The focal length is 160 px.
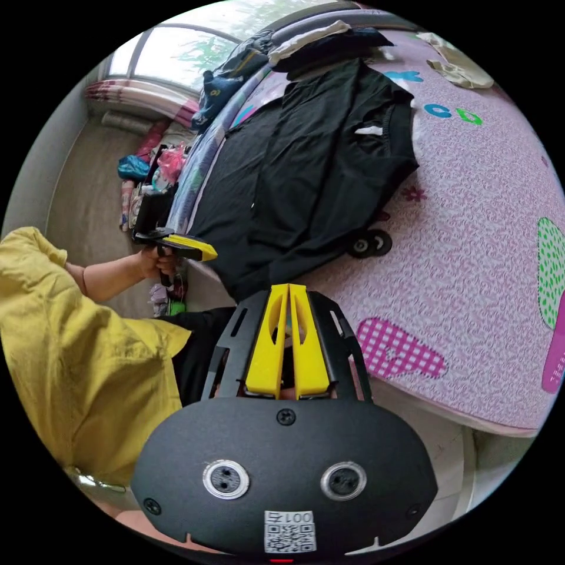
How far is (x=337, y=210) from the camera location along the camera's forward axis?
0.229 meters

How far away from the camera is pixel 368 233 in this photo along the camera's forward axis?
0.223m

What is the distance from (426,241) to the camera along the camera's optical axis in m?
0.165

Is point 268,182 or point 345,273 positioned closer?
point 345,273

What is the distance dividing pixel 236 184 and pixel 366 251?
1.600ft

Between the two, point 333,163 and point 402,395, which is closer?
point 402,395

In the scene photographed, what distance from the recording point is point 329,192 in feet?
0.863

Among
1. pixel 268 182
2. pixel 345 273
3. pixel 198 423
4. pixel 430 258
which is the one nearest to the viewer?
pixel 198 423

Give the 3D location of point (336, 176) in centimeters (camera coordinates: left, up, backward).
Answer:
(-9.4, 20.0, -25.1)

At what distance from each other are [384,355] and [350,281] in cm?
11.9

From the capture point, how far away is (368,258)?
0.729ft

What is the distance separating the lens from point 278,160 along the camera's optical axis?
34.0 centimetres

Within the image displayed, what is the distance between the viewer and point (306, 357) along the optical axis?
0.070m

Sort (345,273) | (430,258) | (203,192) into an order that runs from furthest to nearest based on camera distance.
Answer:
(203,192) → (345,273) → (430,258)

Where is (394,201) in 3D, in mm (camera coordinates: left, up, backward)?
(-163, 128, -194)

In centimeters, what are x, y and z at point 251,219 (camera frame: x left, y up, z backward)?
(8.5, 17.7, -40.1)

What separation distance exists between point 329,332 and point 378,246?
192 mm

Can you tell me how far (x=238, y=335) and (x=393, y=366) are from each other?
0.731 ft

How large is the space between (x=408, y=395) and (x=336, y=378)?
22.1 cm

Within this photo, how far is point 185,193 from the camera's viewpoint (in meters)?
0.760

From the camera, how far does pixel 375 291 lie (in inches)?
8.41

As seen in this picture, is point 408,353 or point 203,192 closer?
point 408,353

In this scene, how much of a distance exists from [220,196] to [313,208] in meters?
0.442
